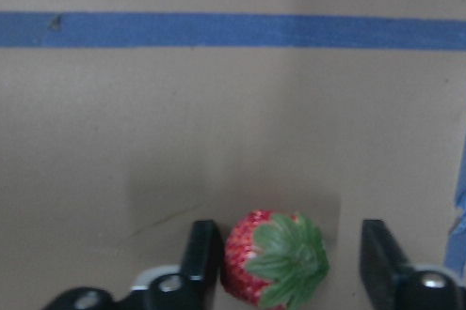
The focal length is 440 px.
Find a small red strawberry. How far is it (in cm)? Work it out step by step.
Location: (276, 260)
Edges: (225, 245), (326, 273)
Size in the image = sqrt((326 - 225)**2 + (273 - 245)**2) = 105 px
Real size ~ 3.2 cm
Depth = focal length * real size / size in the image = 440 * 3.2 / 105 = 13.4 cm
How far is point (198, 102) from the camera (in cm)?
13.7
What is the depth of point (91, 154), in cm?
13.7
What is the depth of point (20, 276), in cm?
14.5
